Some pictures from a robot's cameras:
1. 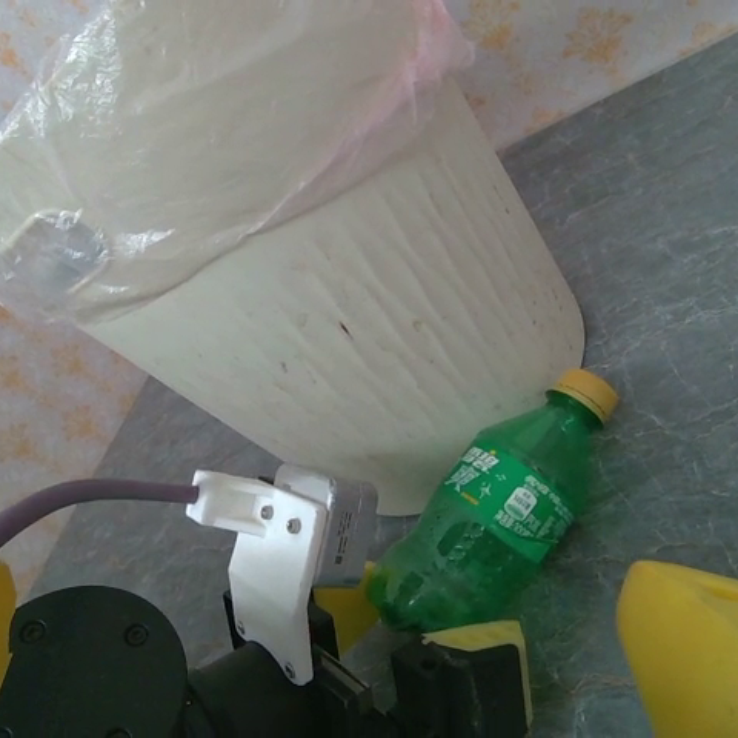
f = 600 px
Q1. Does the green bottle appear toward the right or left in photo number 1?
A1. Right

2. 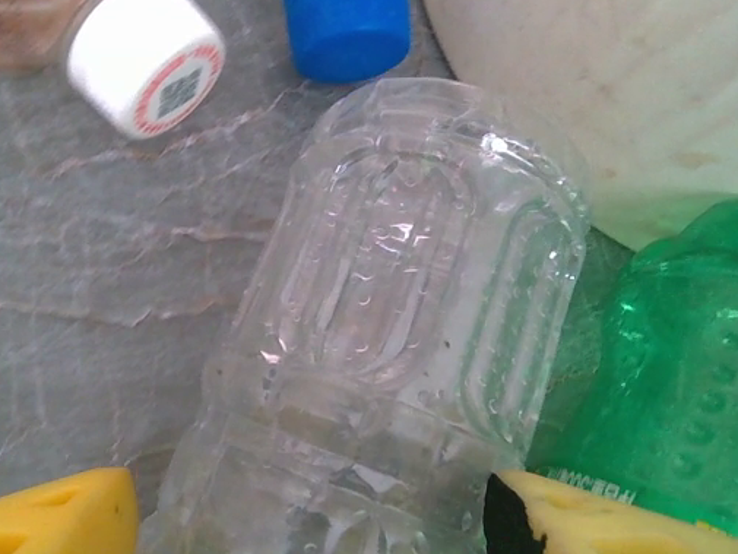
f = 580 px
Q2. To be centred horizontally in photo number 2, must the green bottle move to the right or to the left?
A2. Left

